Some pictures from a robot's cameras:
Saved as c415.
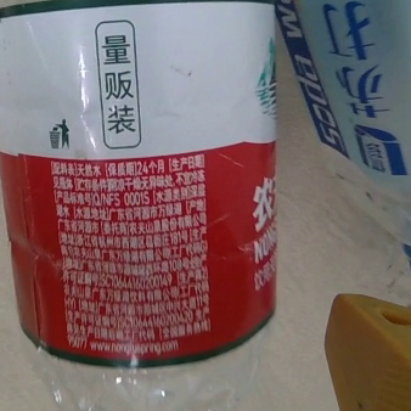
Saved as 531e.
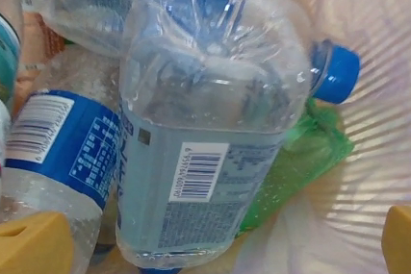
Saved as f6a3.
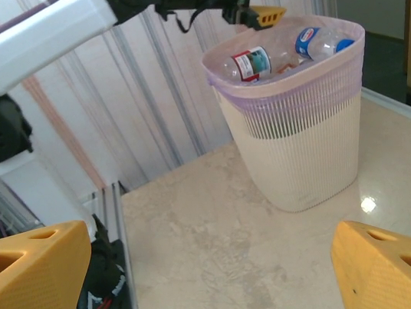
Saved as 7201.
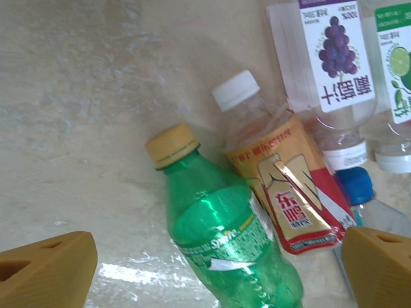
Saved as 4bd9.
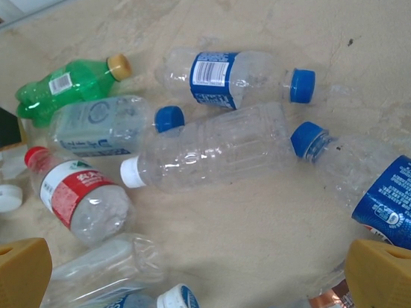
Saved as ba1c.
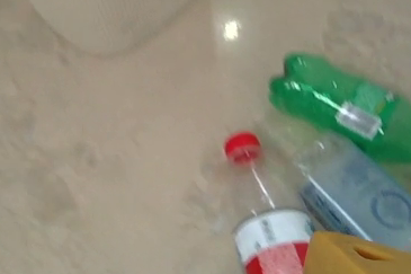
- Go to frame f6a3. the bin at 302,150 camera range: 49.6 centimeters
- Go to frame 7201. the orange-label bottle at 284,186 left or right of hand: right
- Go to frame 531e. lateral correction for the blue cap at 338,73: right 5.4 centimeters
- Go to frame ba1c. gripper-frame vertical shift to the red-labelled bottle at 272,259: down 16.9 centimeters
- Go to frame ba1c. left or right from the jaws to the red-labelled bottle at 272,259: right
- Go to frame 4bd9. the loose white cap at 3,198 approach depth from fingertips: 21.4 centimeters
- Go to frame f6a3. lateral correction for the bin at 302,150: right
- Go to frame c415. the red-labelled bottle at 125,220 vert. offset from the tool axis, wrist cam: up 2.4 centimeters
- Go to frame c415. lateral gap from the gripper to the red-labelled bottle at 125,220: left 0.4 centimeters
